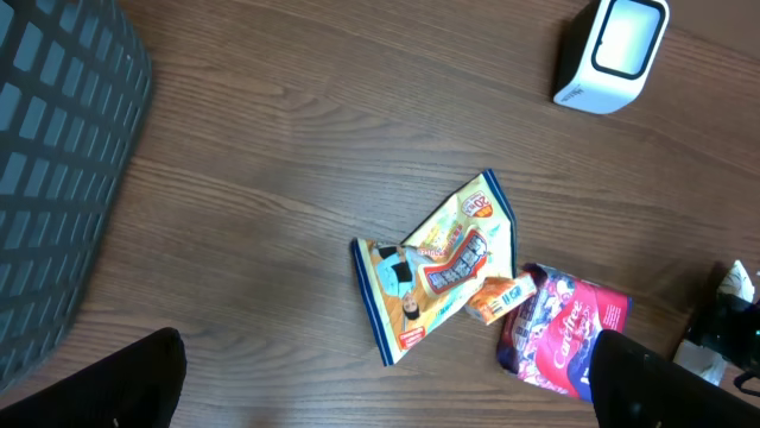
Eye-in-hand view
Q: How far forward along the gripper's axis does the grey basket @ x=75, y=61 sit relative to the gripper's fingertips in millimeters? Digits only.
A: 222
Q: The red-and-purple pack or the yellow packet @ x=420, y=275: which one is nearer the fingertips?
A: yellow packet
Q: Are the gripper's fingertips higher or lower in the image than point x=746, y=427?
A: higher
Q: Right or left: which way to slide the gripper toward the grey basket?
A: left
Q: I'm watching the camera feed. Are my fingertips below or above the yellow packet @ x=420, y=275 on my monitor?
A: below
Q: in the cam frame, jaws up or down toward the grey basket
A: up
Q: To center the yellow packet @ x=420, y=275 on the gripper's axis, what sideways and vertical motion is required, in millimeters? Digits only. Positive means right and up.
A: 42, -171
